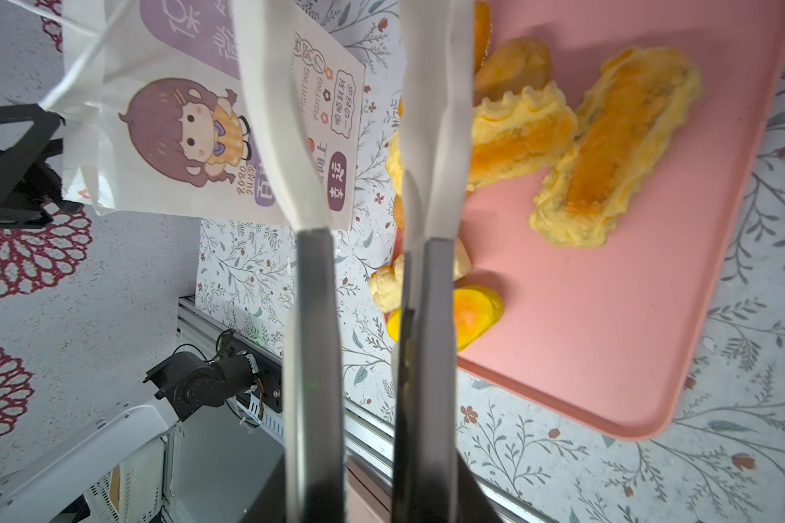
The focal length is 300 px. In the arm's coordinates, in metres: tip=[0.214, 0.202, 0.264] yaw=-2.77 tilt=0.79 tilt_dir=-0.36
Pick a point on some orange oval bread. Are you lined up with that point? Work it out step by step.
Orange oval bread: pixel (634, 108)
Going straight down, the gripper lands at: (519, 320)
Offset right in the picture ≈ 0.085 m
Offset up in the picture ≈ 0.154 m
Picture right, in the arm's axes = (cos(yaw), sin(yaw)) = (cos(-2.77), sin(-2.77)) = (-0.932, -0.363)
Picture up, in the arm's axes = (-sin(yaw), cos(yaw)) = (0.363, -0.932)
Move = offset right × picture right + offset up × picture up = 0.085 × (-0.932, -0.363) + 0.154 × (0.363, -0.932) = (-0.023, -0.174) m
New position = tip + move = (0.214, 0.202) + (-0.023, -0.174) = (0.191, 0.028) m
Length of the move = √((-0.023)² + (-0.174)²) = 0.176 m
Lined up (within 0.02 m)? 0.176 ≥ 0.02, so no
